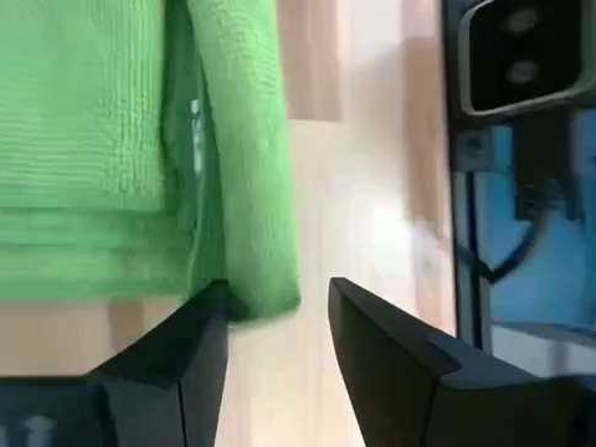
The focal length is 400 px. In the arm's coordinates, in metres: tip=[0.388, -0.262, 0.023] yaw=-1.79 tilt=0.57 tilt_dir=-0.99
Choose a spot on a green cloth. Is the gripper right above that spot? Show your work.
Green cloth: pixel (55, 178)
Spot straight below the gripper: (276, 297)
Offset right in the picture ≈ -0.055 m
Offset up in the picture ≈ 0.032 m
Picture right, in the arm's axes = (cos(yaw), sin(yaw)) = (cos(-1.79), sin(-1.79)) = (-0.217, -0.976)
Picture up, in the arm's axes = (-sin(yaw), cos(yaw)) = (0.976, -0.217)
Move = offset right · picture right + offset up · picture up = -0.055 · (-0.217, -0.976) + 0.032 · (0.976, -0.217) = (0.043, 0.047) m
New position = tip + move = (0.388, -0.262) + (0.043, 0.047) = (0.431, -0.215) m
Distance to move = √(0.043² + 0.047²) = 0.064 m
Lined up (within 0.02 m)? 0.064 ≥ 0.02, so no
